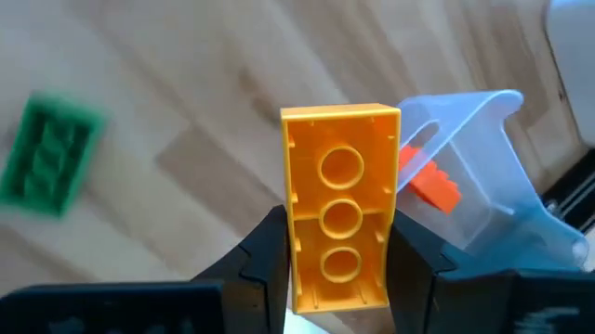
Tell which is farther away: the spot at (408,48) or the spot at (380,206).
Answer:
It would be the spot at (408,48).
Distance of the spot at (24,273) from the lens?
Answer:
0.193 meters.
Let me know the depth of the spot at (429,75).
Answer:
Estimated at 0.247 meters.
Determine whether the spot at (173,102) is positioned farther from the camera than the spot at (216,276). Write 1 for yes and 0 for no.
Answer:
1
